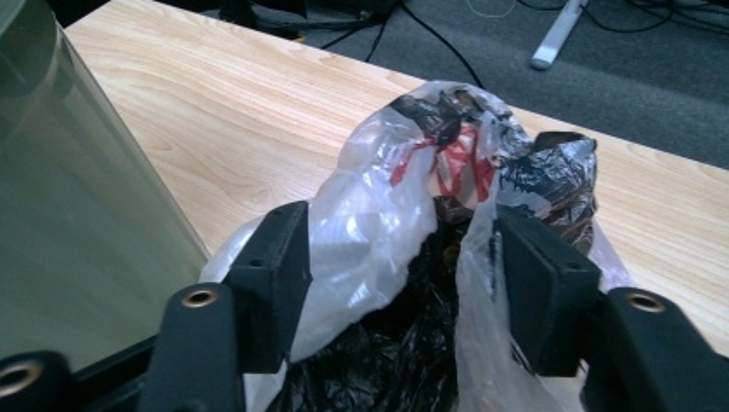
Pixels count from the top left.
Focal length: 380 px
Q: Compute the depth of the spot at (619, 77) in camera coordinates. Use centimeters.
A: 124.2
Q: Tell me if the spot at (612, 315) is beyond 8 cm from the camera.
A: nope
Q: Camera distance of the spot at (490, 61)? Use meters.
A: 1.330
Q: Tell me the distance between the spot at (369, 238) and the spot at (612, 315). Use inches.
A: 2.8
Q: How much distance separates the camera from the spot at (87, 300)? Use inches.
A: 5.3
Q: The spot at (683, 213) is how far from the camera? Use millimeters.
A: 257
